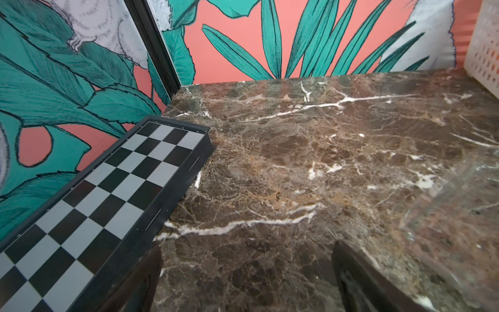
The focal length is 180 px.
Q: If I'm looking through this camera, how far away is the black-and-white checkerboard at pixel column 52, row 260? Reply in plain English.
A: In camera coordinates, the black-and-white checkerboard has a depth of 15.4 centimetres.
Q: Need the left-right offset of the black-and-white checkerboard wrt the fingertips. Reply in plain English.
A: The TCP must translate sideways to align with the black-and-white checkerboard, by 16.9 centimetres to the left.
